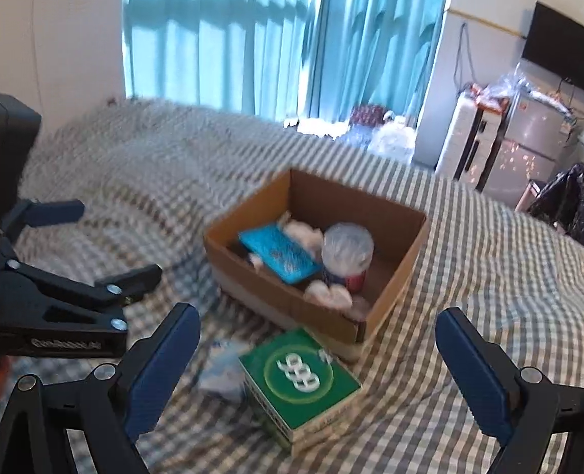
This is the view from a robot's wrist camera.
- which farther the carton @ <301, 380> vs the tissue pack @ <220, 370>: The tissue pack
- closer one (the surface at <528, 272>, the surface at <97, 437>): The surface at <97, 437>
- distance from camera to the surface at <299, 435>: 227mm
